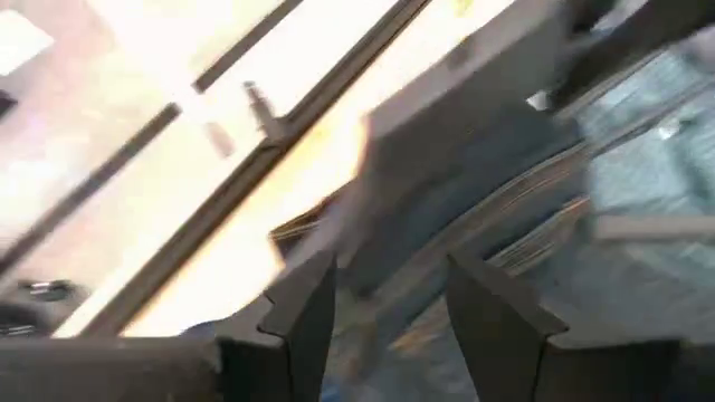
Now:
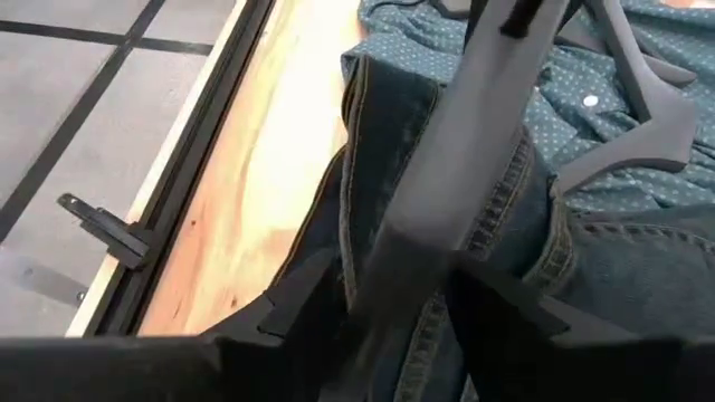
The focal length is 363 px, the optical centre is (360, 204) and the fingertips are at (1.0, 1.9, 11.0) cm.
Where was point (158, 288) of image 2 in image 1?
[279, 166]
